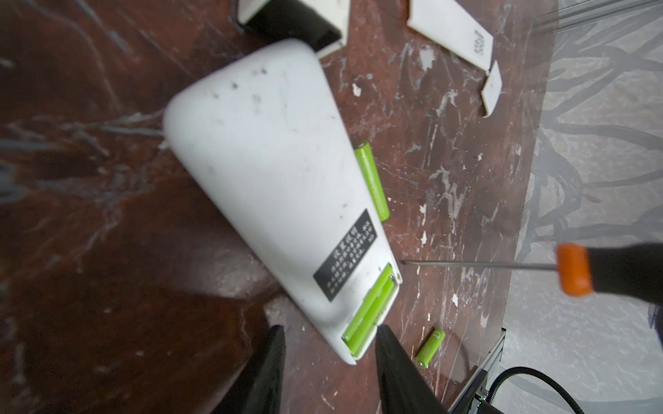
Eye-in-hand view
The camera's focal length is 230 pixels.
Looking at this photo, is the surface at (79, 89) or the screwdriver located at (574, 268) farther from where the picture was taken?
screwdriver located at (574, 268)
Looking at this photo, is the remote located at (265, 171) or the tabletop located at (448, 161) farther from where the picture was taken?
tabletop
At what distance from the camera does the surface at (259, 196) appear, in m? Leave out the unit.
0.069
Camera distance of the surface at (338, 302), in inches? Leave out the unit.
3.8
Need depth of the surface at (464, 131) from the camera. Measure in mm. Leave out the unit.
222
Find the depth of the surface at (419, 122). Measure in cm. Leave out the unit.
16.1
